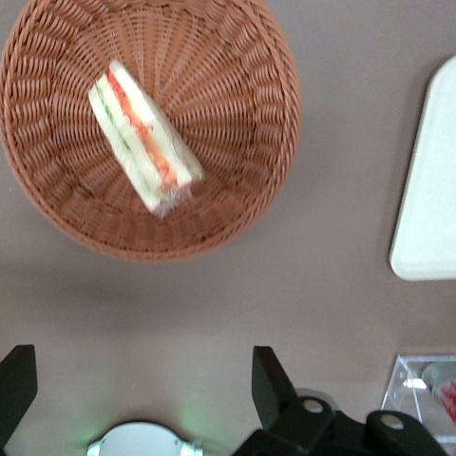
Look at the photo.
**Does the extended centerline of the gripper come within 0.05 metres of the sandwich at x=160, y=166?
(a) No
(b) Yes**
a

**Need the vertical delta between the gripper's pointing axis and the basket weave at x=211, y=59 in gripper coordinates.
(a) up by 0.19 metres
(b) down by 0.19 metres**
a

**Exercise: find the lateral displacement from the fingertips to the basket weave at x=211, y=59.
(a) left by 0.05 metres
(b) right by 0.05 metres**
b

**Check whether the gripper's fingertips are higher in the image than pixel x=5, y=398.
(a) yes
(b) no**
a

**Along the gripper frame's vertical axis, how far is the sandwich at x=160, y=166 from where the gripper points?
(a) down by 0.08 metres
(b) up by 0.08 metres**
b

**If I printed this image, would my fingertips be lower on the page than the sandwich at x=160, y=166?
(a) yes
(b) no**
a

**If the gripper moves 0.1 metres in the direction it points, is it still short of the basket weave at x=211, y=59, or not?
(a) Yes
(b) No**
a

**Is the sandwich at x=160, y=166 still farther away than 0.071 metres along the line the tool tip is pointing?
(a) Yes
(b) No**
a

